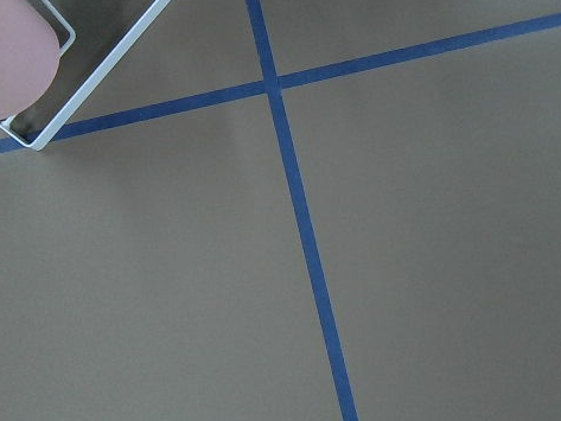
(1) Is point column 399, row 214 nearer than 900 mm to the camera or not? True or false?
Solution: True
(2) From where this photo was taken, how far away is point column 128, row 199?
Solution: About 395 mm
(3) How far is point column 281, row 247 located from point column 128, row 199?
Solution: About 113 mm
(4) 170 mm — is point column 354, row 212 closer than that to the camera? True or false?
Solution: False
